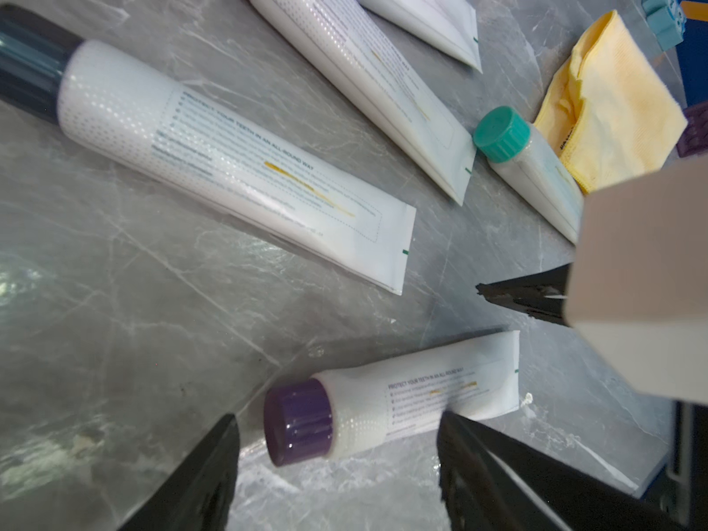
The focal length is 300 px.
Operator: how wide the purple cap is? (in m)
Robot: 0.027 metres
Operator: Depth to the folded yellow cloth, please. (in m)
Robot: 0.275 metres
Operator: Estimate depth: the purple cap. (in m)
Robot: 0.114 metres
